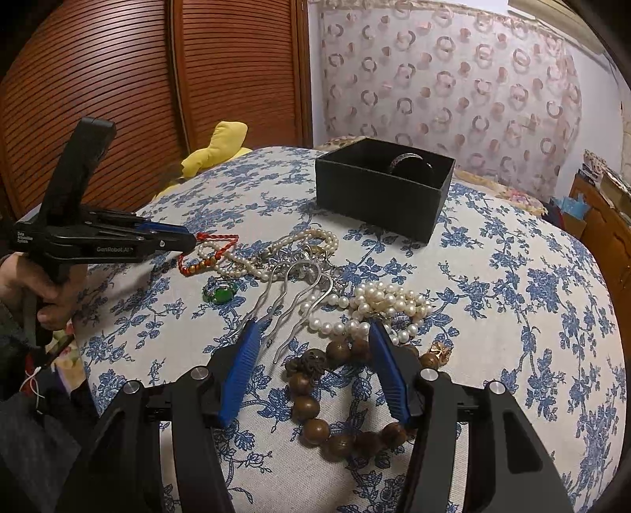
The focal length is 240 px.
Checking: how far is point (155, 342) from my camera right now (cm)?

About 14.5cm from the camera.

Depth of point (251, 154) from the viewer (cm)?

45.5cm or so.

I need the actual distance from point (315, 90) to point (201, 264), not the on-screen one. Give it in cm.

About 231.4cm, straight-line.

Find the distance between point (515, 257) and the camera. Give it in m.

Close to 0.195m.

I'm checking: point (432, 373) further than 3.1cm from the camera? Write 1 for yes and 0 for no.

1

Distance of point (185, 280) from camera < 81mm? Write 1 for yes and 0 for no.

0

